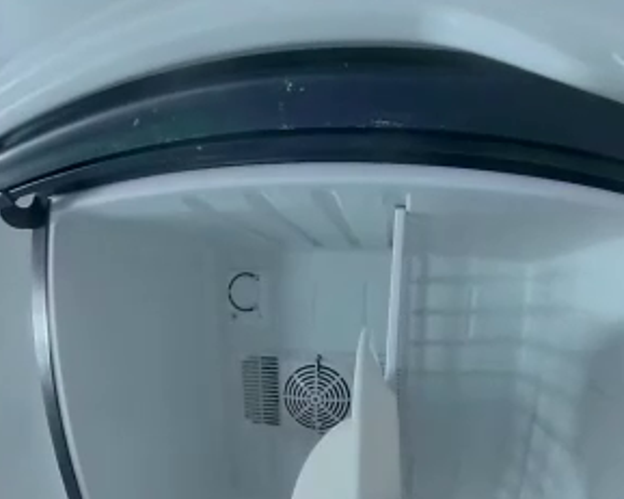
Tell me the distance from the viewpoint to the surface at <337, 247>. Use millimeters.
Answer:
The surface at <337, 247> has a depth from the camera of 346 mm.
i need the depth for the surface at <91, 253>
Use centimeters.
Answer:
The distance from the camera to the surface at <91, 253> is 24.2 cm.
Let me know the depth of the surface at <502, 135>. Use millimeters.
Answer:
The surface at <502, 135> sits 112 mm from the camera.
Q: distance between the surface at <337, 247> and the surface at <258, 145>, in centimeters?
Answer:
The distance from the surface at <337, 247> to the surface at <258, 145> is 20.4 cm.
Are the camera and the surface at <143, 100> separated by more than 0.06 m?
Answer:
Yes
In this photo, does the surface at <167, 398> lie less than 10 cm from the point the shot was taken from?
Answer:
No
